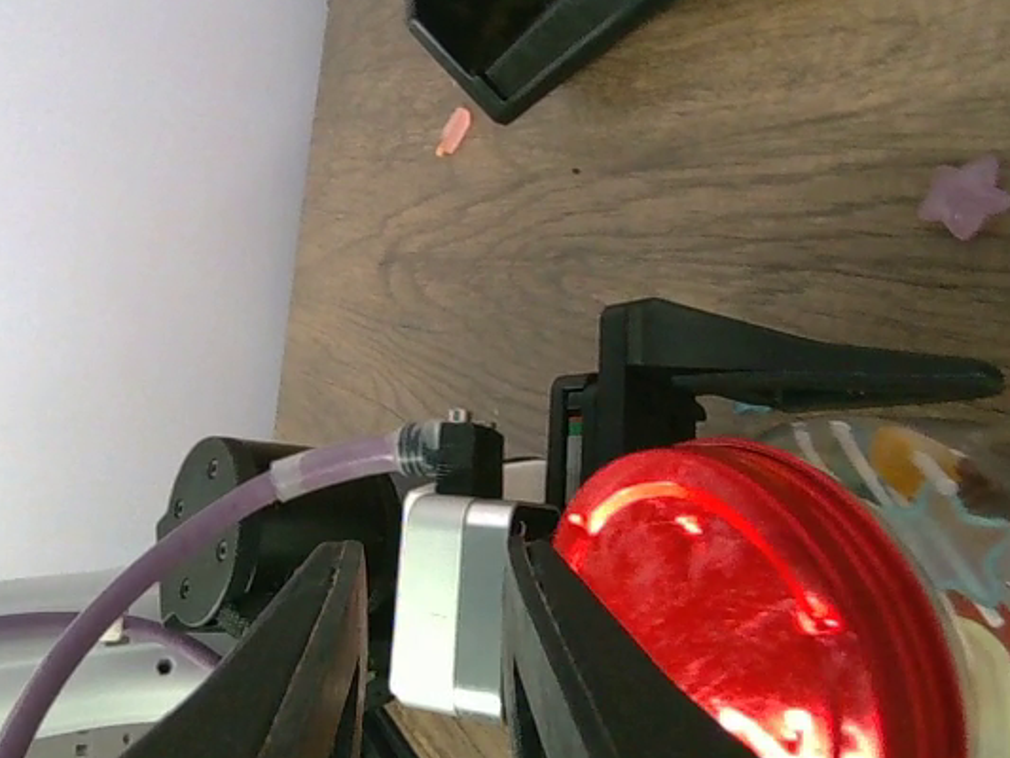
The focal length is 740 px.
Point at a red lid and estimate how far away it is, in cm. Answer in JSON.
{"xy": [758, 582], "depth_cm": 9.7}
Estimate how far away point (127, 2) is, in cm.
68.5
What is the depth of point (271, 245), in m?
0.770
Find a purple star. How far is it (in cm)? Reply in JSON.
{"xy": [965, 198], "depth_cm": 19.5}
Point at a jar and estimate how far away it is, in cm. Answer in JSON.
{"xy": [823, 573], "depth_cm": 9.1}
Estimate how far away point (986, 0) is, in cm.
19.9
